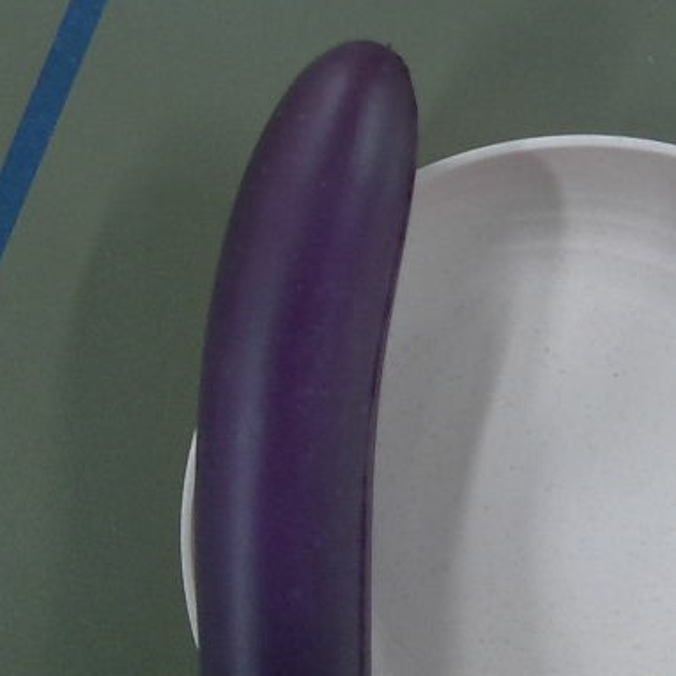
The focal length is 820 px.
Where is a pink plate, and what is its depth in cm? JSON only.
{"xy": [637, 430], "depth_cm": 22.4}
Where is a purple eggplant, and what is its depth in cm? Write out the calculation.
Position in the image: (301, 374)
Endpoints: (204, 350), (380, 367)
Span in pixels = √((380 − 204)² + (367 − 350)²) = 177 px
Real span ≈ 3.8 cm
Depth = focal length × real span / span in pixels = 820 × 3.8 / 177 = 17.6 cm
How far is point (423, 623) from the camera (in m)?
0.226
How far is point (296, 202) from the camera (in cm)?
16.7
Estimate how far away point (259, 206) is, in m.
0.171
